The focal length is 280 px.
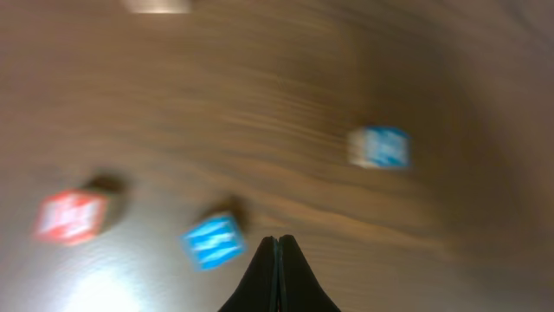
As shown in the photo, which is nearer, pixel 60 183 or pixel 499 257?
pixel 60 183

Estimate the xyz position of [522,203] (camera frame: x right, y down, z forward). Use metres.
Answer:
(0.247, 0.048, 0.277)

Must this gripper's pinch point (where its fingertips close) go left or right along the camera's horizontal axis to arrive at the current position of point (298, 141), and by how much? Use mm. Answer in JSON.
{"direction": "right", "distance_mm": 21}

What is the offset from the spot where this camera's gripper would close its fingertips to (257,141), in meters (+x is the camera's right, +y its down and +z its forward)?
(-0.014, -0.046, 0.147)

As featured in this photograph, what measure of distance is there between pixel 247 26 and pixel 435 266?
0.278 metres

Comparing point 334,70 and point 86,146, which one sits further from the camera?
point 334,70

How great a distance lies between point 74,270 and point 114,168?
8.3 cm

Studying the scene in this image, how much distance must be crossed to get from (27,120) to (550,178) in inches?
18.93

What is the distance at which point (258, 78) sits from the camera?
246 mm

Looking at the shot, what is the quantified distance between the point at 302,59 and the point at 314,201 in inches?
5.01

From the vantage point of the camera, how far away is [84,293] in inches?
8.43

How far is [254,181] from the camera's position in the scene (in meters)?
0.239

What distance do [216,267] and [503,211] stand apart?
0.912ft

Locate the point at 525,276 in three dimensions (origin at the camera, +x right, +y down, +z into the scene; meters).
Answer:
(0.244, 0.119, 0.272)

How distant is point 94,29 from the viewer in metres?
0.228

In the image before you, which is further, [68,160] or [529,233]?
[529,233]

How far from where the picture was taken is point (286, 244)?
0.085 meters

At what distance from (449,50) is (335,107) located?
135mm

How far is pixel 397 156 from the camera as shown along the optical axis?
0.226 meters

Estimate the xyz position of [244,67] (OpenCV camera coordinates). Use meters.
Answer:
(-0.026, -0.076, 0.244)

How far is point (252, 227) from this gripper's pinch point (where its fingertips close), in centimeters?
14.5

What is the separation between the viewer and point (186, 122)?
0.234 m

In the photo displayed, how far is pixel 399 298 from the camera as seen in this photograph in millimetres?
251

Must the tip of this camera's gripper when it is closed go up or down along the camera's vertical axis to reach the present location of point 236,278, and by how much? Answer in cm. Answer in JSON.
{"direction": "down", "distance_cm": 6.8}

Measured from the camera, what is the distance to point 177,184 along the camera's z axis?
0.753ft
